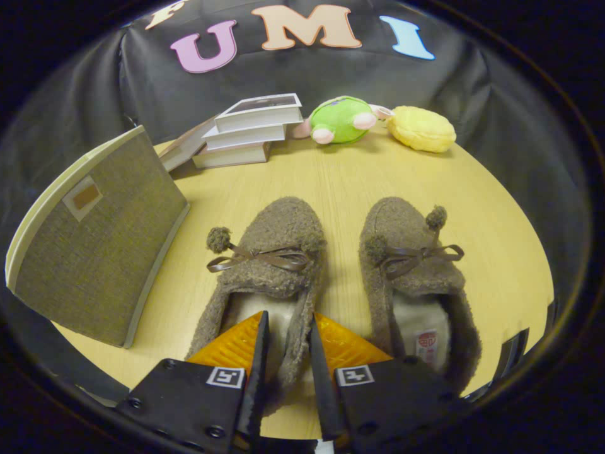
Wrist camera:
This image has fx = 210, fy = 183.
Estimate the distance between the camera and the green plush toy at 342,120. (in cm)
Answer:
About 35.4 cm.
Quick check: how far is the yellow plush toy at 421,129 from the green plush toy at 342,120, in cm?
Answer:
About 18.3 cm.
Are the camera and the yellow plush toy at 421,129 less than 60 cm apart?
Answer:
Yes.
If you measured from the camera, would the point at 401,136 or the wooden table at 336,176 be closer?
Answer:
The wooden table at 336,176.
